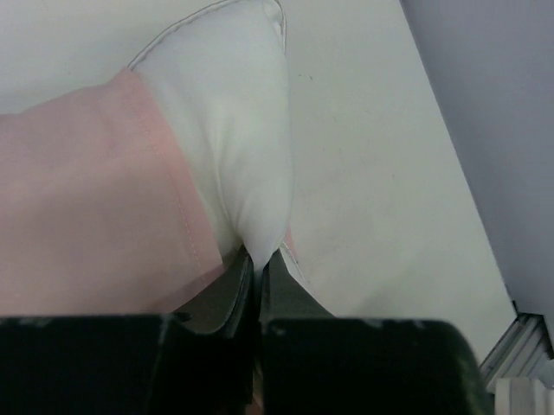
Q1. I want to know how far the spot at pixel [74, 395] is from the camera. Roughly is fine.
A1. 30 mm

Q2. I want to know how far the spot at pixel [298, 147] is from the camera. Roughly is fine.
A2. 429 mm

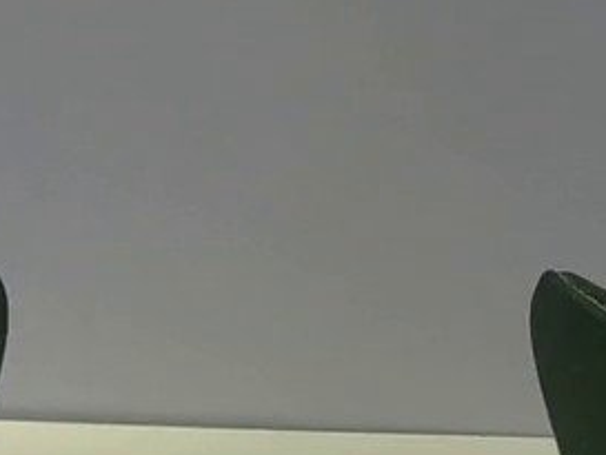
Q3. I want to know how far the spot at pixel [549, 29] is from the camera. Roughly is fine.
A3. 628 mm

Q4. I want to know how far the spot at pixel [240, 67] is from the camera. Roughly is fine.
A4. 668 mm

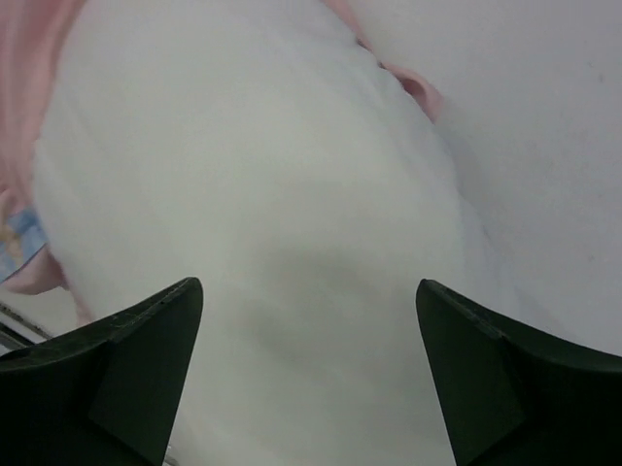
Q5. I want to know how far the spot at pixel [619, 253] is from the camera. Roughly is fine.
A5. 392 mm

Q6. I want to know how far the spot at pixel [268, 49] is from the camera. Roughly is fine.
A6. 246 mm

